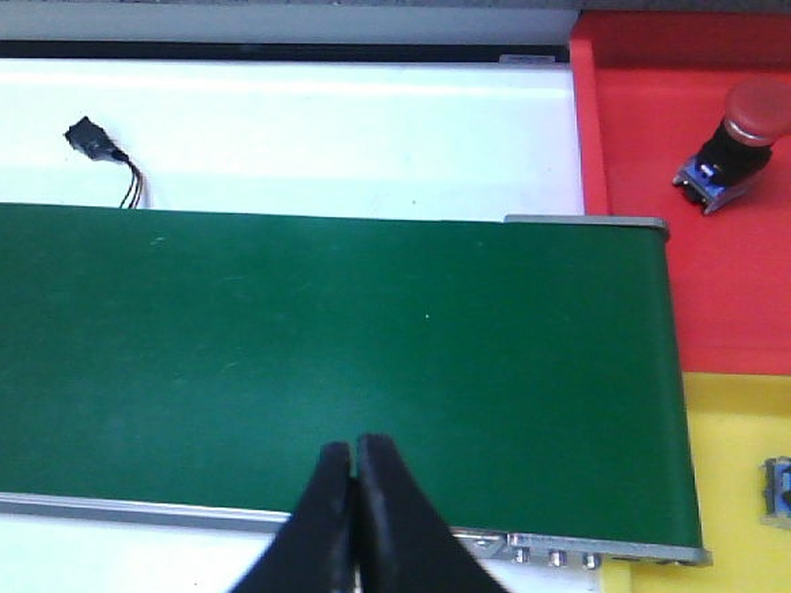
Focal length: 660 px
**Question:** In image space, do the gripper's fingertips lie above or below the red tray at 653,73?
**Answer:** below

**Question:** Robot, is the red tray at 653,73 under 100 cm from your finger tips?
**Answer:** yes

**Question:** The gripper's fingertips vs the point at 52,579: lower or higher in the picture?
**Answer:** higher

